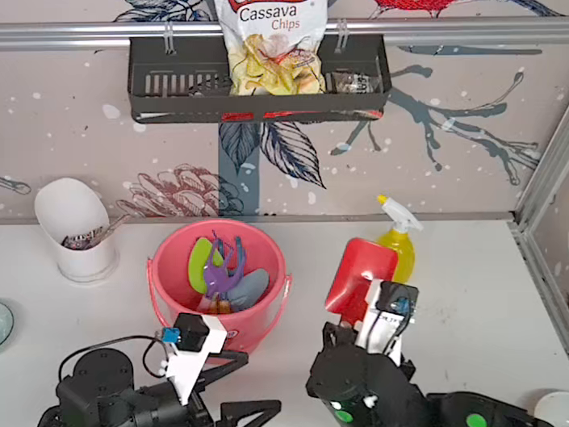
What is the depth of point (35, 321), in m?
1.081
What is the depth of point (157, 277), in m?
0.912
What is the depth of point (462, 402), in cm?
49.7
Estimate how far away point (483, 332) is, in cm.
106.0
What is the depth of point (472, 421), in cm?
48.1
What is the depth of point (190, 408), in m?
0.614
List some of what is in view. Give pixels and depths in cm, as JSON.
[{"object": "purple toy rake pink handle", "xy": [224, 267], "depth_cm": 98.3}, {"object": "green toy shovel yellow handle", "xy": [196, 262], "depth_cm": 99.8}]
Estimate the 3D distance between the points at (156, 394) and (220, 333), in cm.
9.9
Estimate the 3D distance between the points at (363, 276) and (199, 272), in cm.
39.1
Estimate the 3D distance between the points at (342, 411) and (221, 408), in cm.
15.4
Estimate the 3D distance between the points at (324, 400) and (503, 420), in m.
0.147
